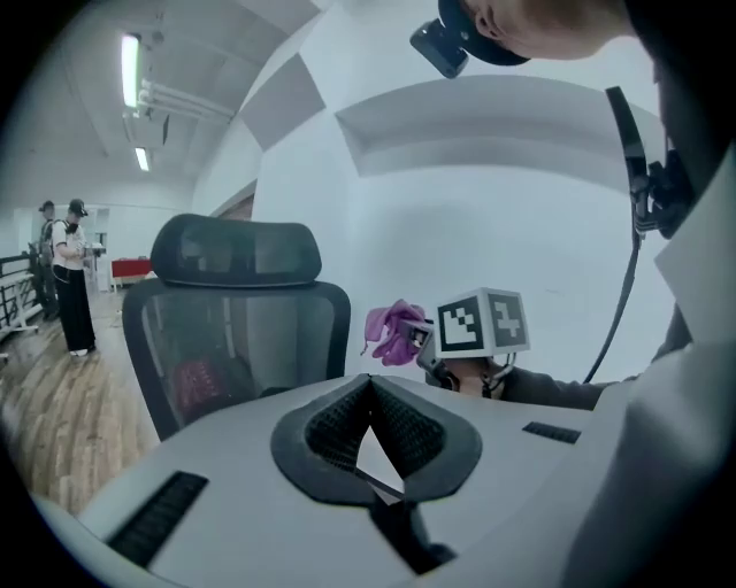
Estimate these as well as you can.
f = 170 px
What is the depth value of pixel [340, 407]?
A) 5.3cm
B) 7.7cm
B) 7.7cm
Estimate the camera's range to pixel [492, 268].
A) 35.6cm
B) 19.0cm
A) 35.6cm
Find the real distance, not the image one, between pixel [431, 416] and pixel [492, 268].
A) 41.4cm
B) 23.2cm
A) 41.4cm
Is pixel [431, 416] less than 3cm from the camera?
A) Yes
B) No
B) No
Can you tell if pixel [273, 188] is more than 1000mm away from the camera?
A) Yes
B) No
B) No
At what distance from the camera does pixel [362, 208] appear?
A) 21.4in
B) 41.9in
A) 21.4in
